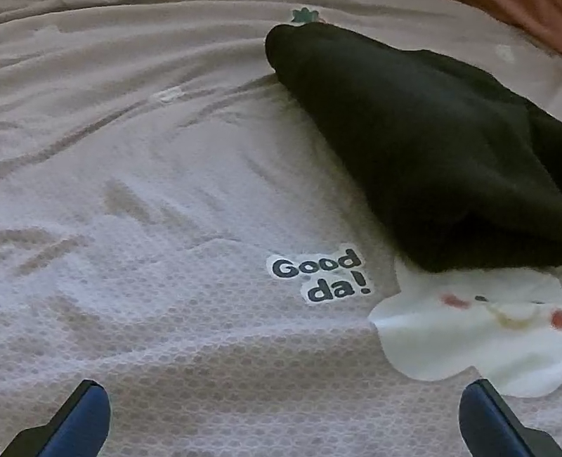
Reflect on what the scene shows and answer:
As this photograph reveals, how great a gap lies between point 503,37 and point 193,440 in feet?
2.207

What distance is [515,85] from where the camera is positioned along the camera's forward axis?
455 millimetres

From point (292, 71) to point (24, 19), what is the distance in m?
0.376

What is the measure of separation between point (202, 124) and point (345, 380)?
217 mm

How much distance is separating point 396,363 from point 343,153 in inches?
5.24

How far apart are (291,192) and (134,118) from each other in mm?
142

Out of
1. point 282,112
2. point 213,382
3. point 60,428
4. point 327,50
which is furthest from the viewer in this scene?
point 282,112

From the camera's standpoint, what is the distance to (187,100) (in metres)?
0.332

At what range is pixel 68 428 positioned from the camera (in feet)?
0.266

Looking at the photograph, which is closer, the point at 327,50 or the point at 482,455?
the point at 482,455

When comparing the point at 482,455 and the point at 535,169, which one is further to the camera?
the point at 535,169

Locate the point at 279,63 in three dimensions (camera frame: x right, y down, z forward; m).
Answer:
(-0.001, -0.135, 0.336)

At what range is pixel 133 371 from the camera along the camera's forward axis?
150 millimetres

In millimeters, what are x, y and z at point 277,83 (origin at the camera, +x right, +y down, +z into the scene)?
(-3, -126, 361)

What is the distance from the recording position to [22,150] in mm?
262

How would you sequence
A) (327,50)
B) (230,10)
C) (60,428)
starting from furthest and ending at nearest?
(230,10) → (327,50) → (60,428)

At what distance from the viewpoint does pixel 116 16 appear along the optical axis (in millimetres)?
445

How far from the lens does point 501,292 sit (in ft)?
0.670

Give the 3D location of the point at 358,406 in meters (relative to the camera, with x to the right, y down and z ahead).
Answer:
(0.030, 0.067, 0.153)

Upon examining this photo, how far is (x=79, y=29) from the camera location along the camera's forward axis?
42.5 centimetres

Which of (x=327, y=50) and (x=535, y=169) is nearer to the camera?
(x=535, y=169)

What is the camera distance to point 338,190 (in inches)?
10.14

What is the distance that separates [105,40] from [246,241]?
11.87 inches
